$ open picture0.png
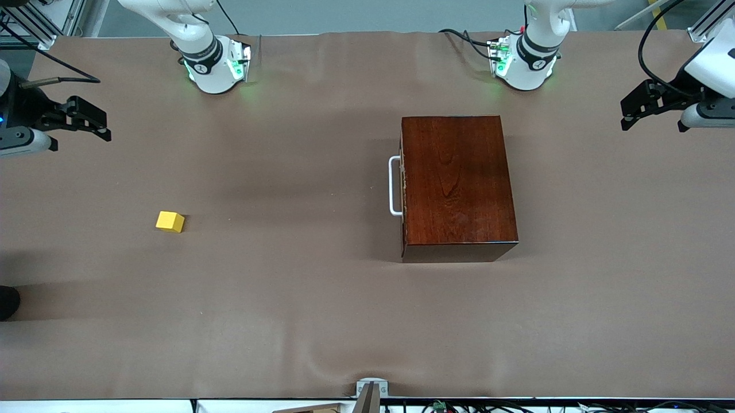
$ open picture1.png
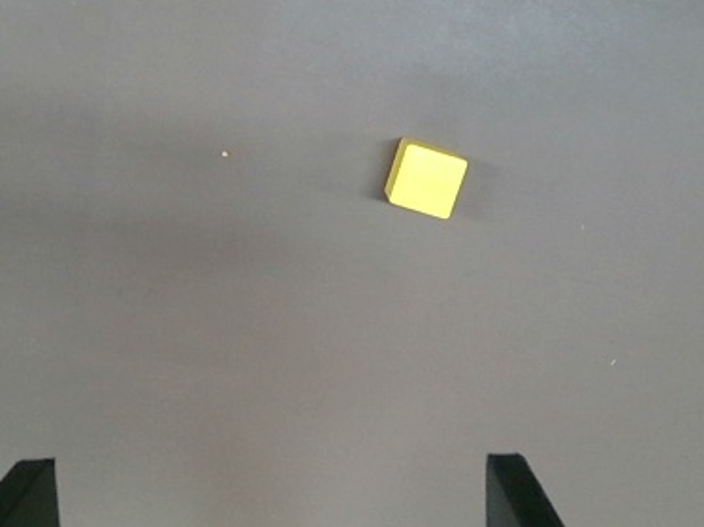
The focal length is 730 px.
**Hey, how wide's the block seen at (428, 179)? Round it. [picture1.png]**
6 cm.

